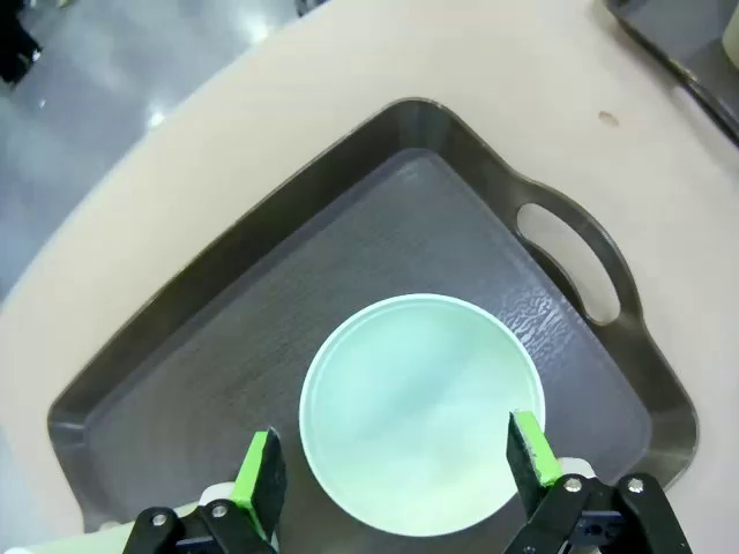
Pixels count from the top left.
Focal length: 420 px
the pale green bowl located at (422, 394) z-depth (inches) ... 9
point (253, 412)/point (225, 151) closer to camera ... point (253, 412)
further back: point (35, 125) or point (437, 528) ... point (35, 125)
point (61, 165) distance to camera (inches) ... 60
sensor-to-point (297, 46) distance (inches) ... 12
